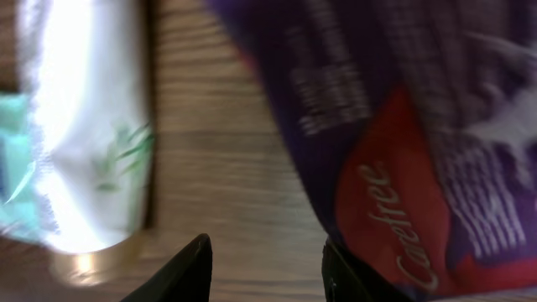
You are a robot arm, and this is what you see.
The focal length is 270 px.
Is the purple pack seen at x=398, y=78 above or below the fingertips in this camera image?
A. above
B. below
A.

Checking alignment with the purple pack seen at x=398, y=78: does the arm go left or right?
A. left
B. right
B.

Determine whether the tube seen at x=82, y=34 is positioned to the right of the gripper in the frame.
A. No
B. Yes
A.

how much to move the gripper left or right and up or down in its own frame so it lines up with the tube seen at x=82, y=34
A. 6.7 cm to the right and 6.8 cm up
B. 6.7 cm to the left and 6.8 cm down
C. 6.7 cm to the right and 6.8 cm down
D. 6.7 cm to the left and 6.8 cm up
D.

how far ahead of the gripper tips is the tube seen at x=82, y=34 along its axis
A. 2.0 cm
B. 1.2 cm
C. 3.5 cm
C.

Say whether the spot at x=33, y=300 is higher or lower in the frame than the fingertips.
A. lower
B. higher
A.

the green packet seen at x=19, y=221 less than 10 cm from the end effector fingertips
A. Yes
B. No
B.

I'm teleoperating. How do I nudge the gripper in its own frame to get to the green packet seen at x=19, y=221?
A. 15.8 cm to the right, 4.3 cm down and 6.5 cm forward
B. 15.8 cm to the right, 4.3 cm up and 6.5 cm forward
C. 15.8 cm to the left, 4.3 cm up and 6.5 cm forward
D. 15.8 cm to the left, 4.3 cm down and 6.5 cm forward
D.

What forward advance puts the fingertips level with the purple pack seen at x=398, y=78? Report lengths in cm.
3.2 cm

